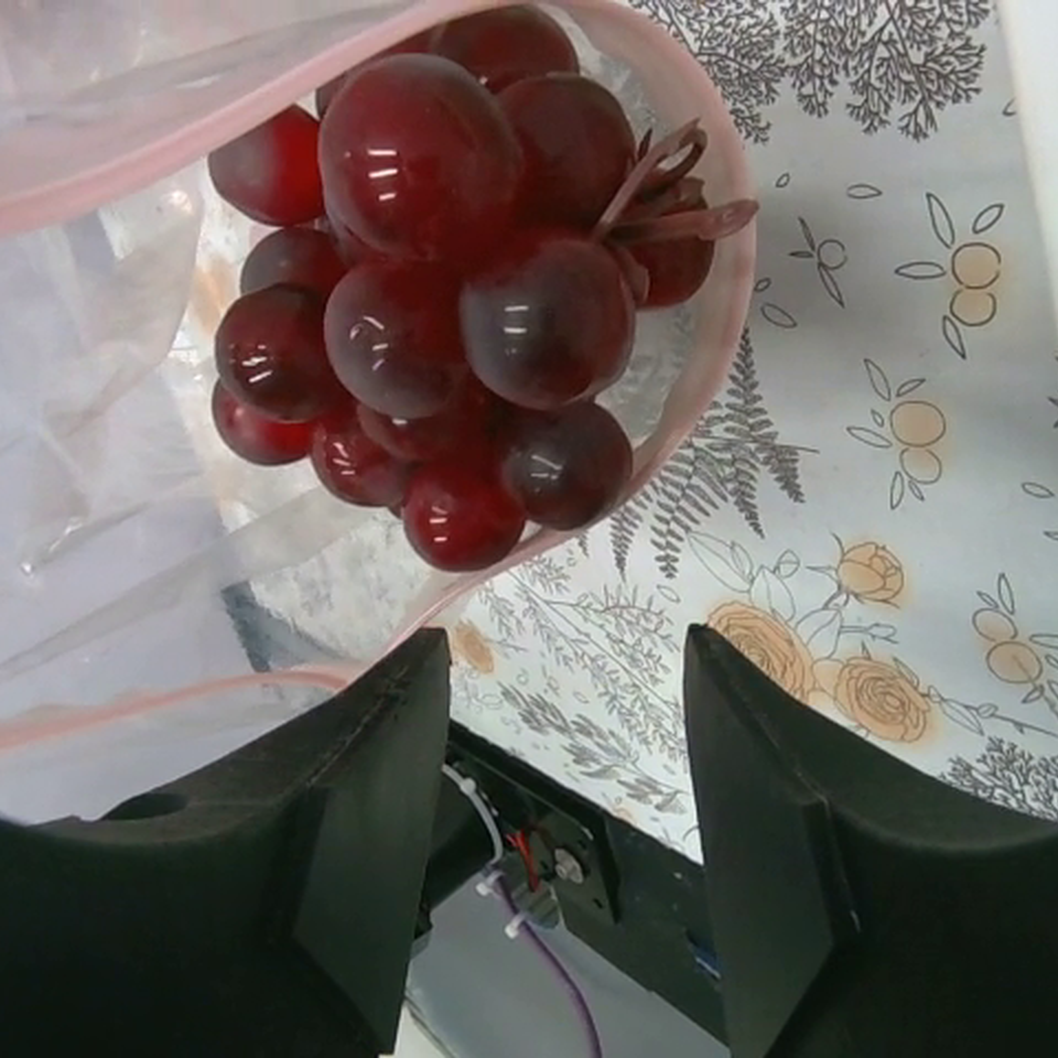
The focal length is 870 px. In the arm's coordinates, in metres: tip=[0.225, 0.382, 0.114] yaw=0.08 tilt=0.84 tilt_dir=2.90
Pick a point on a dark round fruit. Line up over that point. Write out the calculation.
Dark round fruit: pixel (261, 170)
Going straight down, the gripper lands at: (872, 451)
Offset right in the picture: about -0.047 m
Offset up in the picture: about 0.073 m
Picture right, in the arm's axes = (cos(yaw), sin(yaw)) = (cos(0.08), sin(0.08)) = (0.997, 0.080)
Picture up, in the arm's axes = (-sin(yaw), cos(yaw)) = (-0.080, 0.997)
Move = offset right * picture right + offset up * picture up = -0.047 * (0.997, 0.080) + 0.073 * (-0.080, 0.997) = (-0.053, 0.069) m
New position = tip + move = (0.225, 0.382) + (-0.053, 0.069) = (0.172, 0.451) m
Length of the move = sqrt((-0.053)^2 + 0.069^2) = 0.087 m
Already lined up (within 0.02 m)? 0.087 >= 0.02, so no
